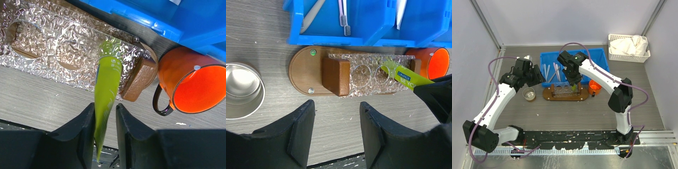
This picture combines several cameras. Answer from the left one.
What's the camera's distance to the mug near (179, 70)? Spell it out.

Twenty-two centimetres

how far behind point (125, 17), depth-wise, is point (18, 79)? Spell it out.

Nine centimetres

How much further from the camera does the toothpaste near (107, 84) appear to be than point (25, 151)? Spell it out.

Ten centimetres

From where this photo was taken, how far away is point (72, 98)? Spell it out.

Thirty-two centimetres

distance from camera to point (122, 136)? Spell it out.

Eight centimetres

